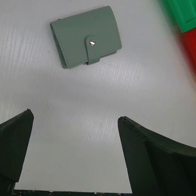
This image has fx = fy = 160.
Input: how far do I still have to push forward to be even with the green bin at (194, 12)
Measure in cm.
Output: Approx. 20.6 centimeters
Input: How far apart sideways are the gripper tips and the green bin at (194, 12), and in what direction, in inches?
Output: Right 7.9 inches
